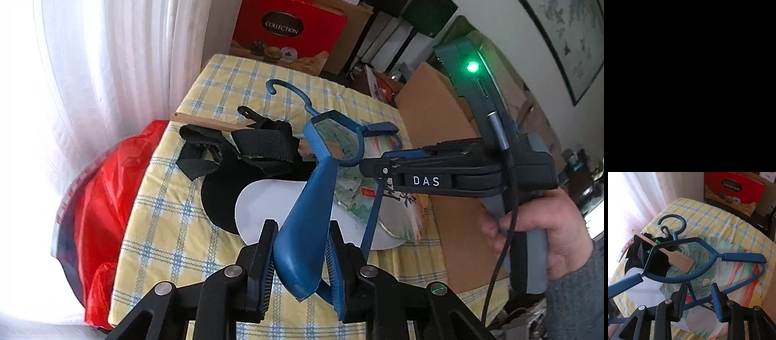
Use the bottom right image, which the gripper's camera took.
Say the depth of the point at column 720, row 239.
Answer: 17.7 centimeters.
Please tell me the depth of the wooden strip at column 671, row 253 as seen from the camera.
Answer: 16.0 centimeters.
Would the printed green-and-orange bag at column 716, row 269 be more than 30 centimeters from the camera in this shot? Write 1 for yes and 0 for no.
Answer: 0
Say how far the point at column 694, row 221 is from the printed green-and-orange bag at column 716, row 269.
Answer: 13.5 centimeters.
